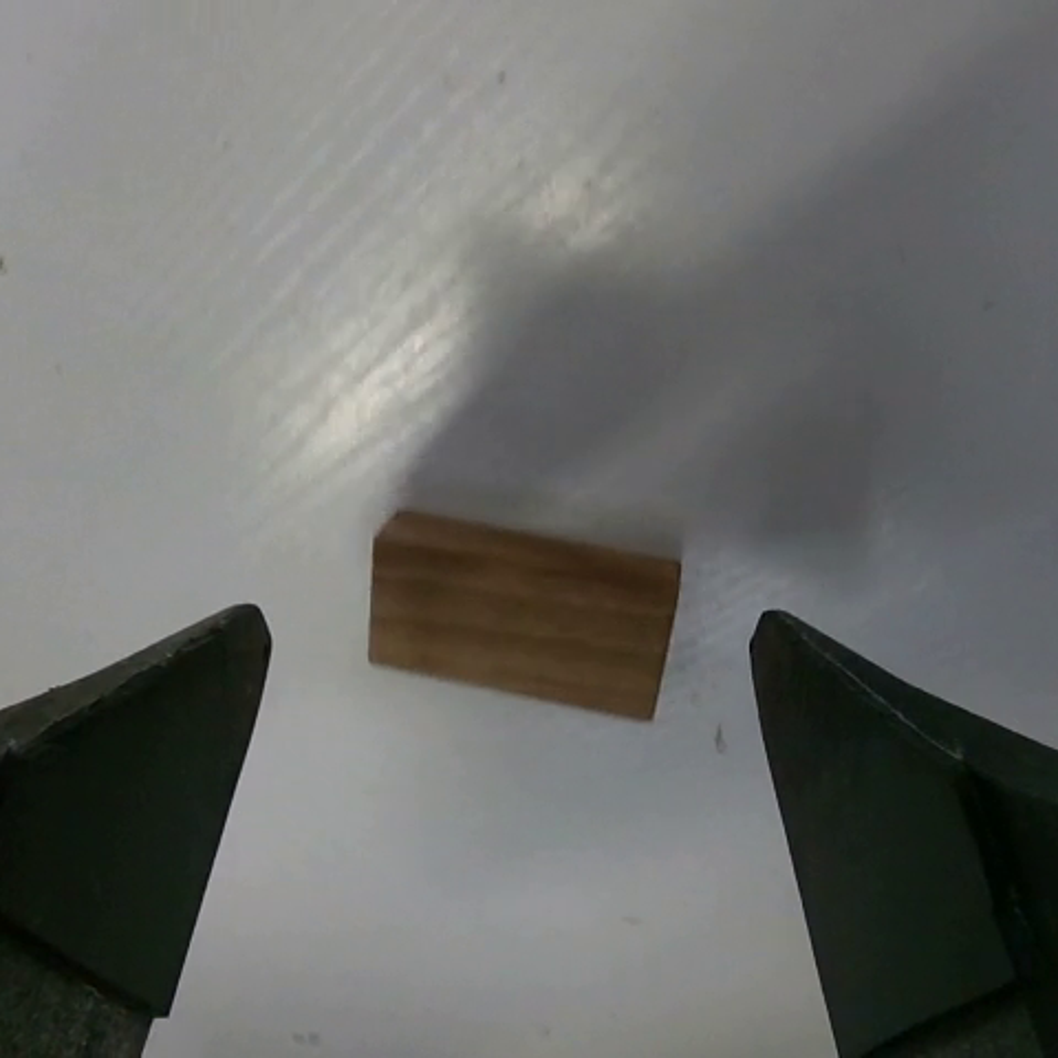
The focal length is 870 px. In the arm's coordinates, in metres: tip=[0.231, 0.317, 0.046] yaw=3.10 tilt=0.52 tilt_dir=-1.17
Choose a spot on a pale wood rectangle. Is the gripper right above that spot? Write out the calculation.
Pale wood rectangle: pixel (479, 605)
Spot straight below the gripper: (539, 574)
Gap right in the picture ≈ -0.013 m
Gap up in the picture ≈ -0.008 m
Picture right, in the arm's axes = (cos(yaw), sin(yaw)) = (cos(3.10), sin(3.10)) = (-0.999, 0.042)
Picture up, in the arm's axes = (-sin(yaw), cos(yaw)) = (-0.042, -0.999)
Move = gap right · picture right + gap up · picture up = -0.013 · (-0.999, 0.042) + (-0.008) · (-0.042, -0.999) = (0.013, 0.007) m
Target = tip + move = (0.231, 0.317) + (0.013, 0.007) = (0.244, 0.324) m
Distance to move = √(0.013² + 0.007²) = 0.015 m
Lined up (within 0.02 m)? 0.015 < 0.02, so yes
